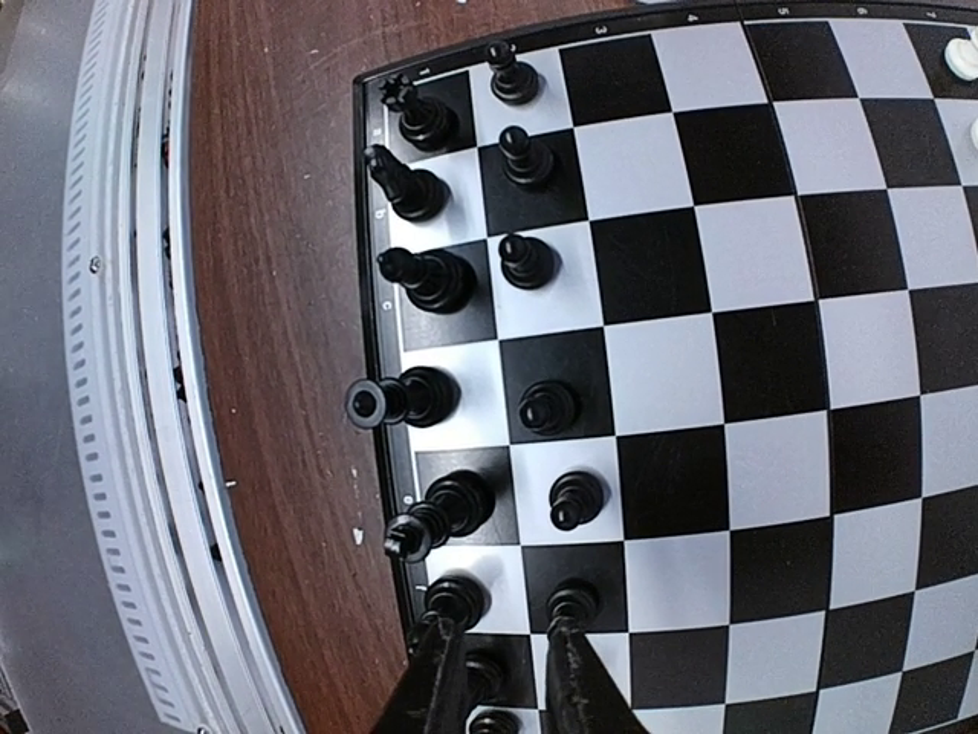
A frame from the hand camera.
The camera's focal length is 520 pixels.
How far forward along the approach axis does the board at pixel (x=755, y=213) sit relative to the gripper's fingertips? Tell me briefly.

Roughly 0.078 meters ahead of the tips.

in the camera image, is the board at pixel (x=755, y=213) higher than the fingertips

Yes.

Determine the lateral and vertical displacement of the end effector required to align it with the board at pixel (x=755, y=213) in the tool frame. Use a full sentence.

It's 0.073 meters right and 0.073 meters up in the gripper's frame.

